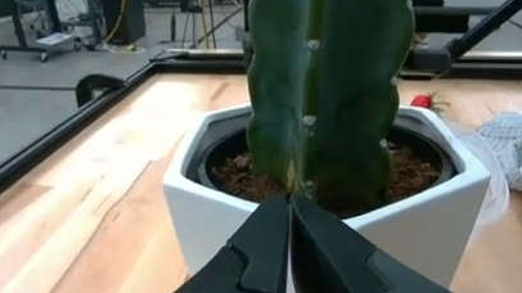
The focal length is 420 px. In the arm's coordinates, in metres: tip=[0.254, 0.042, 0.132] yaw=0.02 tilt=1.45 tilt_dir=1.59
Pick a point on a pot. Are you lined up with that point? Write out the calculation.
Pot: pixel (220, 199)
Going straight down, the gripper lands: below the picture
Offset right in the picture ≈ -0.022 m
Offset up in the picture ≈ 0.042 m
Picture right, in the arm's axes = (cos(yaw), sin(yaw)) = (cos(0.02), sin(0.02)) = (1.000, 0.020)
Picture up, in the arm's axes = (-sin(yaw), cos(yaw)) = (-0.020, 1.000)
Move = offset right × picture right + offset up × picture up = -0.022 × (1.000, 0.020) + 0.042 × (-0.020, 1.000) = (-0.023, 0.042) m
New position = tip + move = (0.254, 0.042) + (-0.023, 0.042) = (0.231, 0.084) m
Length of the move = √((-0.023)² + 0.042²) = 0.048 m
Lined up (within 0.02 m)? 0.048 ≥ 0.02, so no
